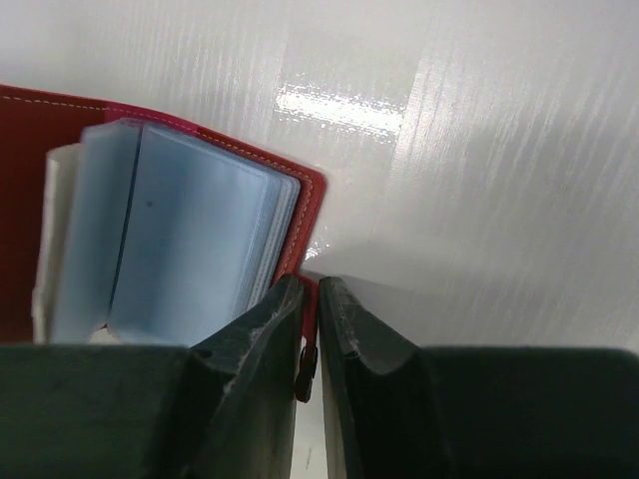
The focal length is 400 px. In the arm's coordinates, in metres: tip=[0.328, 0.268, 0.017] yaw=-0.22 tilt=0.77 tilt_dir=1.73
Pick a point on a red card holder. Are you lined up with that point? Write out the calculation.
Red card holder: at (41, 122)
Going straight down, the gripper lands at: (310, 288)
Offset right in the picture ≈ -0.076 m
Offset up in the picture ≈ 0.059 m
Picture right, in the arm's axes = (cos(yaw), sin(yaw)) = (cos(-0.22), sin(-0.22)) = (0.976, -0.218)
Picture up, in the arm's axes = (-sin(yaw), cos(yaw)) = (0.218, 0.976)
Move = offset right · picture right + offset up · picture up = -0.076 · (0.976, -0.218) + 0.059 · (0.218, 0.976) = (-0.061, 0.074) m
Goal = tip + move = (0.328, 0.268) + (-0.061, 0.074) = (0.267, 0.342) m
Length of the move = √((-0.061)² + 0.074²) = 0.096 m
Lined up (within 0.02 m)? 0.096 ≥ 0.02, so no
